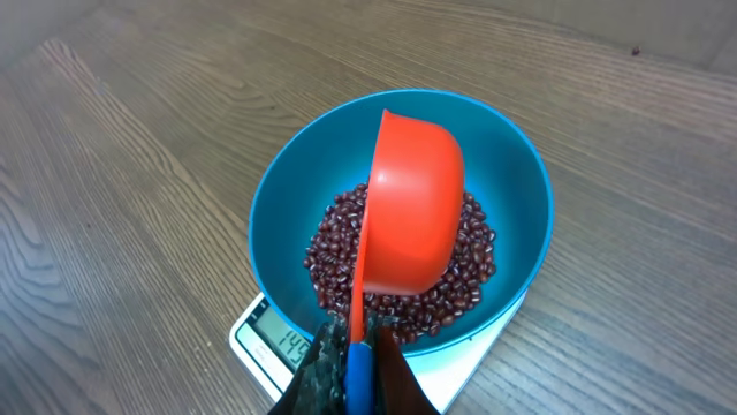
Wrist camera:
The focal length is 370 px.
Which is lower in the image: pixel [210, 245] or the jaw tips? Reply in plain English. In the image, the jaw tips appear lower than pixel [210, 245].
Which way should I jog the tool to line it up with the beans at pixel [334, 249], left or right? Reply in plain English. The side of the gripper that the beans at pixel [334, 249] is on is the left.
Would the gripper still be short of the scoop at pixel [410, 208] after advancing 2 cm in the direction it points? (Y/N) Y
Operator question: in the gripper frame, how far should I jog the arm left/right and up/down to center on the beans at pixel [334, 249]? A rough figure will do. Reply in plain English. Aligning the claw with the beans at pixel [334, 249] in the gripper's own frame takes 2 cm to the left and 6 cm down.
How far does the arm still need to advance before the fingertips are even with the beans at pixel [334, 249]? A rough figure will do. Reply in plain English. Counting only the direction the gripper points, the beans at pixel [334, 249] are ahead of the jaw tips by 14 cm.
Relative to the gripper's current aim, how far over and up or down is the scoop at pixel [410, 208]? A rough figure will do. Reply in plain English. Lining the jaws up with the scoop at pixel [410, 208] requires a translation of 1 cm to the right and 2 cm up.
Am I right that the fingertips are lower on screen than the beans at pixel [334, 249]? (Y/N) Y.
